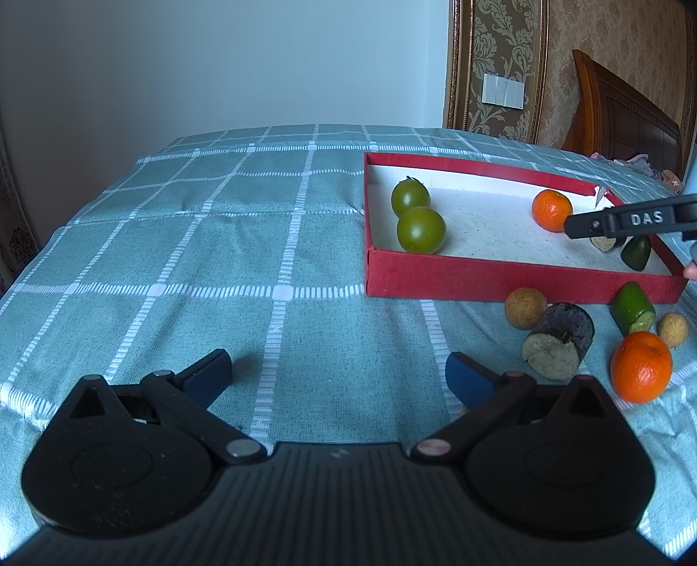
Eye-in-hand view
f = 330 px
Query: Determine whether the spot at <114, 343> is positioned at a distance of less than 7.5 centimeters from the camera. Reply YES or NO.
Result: NO
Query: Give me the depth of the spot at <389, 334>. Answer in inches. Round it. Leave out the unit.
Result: 7
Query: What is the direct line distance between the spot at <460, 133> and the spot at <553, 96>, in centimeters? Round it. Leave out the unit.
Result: 71
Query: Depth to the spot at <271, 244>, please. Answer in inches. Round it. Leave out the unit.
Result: 9
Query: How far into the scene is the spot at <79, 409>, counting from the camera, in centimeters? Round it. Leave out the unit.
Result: 6
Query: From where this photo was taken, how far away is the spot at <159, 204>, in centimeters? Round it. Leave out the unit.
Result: 30
